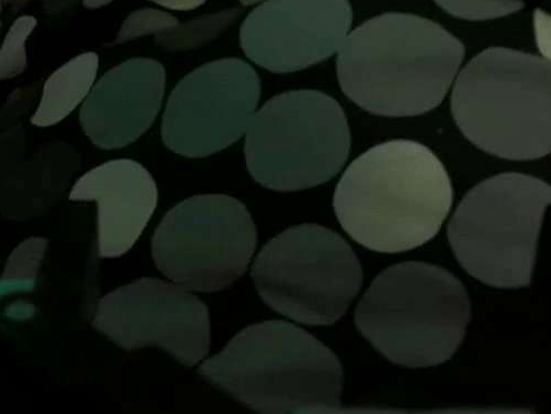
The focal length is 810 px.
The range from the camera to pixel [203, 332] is 31.0 cm.
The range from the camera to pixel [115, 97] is 34.6 cm.
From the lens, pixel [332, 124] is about 31.9 cm away.
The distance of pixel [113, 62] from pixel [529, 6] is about 17.1 cm.
